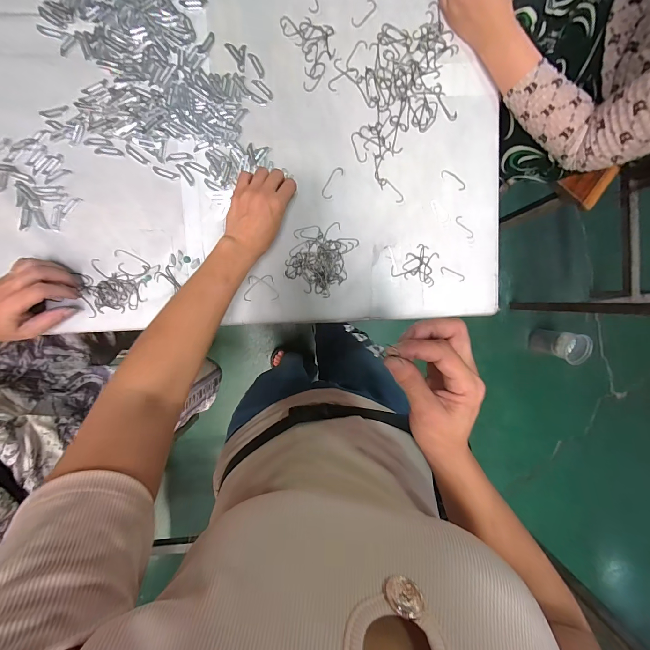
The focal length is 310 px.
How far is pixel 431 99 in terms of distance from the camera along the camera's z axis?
0.465m

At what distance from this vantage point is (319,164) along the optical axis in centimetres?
45.6

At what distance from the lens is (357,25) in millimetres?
444

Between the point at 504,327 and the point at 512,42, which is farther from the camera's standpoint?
the point at 504,327

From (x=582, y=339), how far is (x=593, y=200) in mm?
733

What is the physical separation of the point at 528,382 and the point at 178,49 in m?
1.733

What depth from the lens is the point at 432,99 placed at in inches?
18.33

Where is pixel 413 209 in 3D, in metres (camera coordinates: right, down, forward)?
(0.134, -0.175, 0.476)

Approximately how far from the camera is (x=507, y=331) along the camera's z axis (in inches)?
54.37

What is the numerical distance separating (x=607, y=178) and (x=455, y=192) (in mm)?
452

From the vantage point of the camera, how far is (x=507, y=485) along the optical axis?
4.718 ft

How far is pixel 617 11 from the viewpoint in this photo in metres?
0.433

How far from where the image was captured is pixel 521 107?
450mm

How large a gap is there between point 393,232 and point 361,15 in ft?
0.997

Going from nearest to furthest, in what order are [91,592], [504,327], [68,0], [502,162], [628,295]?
[91,592] < [68,0] < [502,162] < [628,295] < [504,327]

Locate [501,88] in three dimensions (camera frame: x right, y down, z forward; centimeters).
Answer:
(25.9, -34.8, 46.2)

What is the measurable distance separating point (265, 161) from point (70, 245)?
0.295m

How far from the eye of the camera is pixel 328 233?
18.32 inches

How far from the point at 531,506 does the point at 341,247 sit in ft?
5.329

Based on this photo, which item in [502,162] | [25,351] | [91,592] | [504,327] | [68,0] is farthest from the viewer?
[504,327]

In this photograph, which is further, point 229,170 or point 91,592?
point 229,170

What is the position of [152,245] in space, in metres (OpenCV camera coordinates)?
(-0.245, -0.113, 0.446)

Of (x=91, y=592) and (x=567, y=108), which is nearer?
(x=91, y=592)
